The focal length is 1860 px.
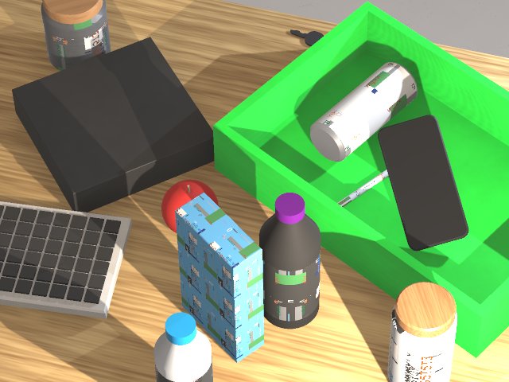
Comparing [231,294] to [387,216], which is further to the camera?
[387,216]

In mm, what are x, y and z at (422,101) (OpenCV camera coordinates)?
(196, -104, 2166)

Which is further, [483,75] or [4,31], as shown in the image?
[4,31]

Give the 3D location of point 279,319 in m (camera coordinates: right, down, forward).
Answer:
(0.026, 0.136, 1.962)

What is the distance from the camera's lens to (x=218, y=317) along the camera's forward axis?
1.921 m

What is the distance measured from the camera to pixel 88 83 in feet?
7.018

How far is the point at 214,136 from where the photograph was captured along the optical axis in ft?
6.776

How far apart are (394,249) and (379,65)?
13.16 inches

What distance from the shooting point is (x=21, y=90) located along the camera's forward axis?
7.000 feet

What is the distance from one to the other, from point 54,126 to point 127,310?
9.70 inches

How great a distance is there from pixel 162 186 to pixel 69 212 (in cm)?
11.2

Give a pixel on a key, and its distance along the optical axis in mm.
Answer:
[308, 37], 2233 mm

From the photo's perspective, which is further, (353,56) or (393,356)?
(353,56)

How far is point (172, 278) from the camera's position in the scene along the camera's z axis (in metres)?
2.016

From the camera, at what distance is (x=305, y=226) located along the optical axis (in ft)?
6.139

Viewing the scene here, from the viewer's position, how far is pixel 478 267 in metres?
2.016

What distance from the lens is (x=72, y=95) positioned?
6.982ft

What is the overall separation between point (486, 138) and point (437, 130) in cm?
11.4
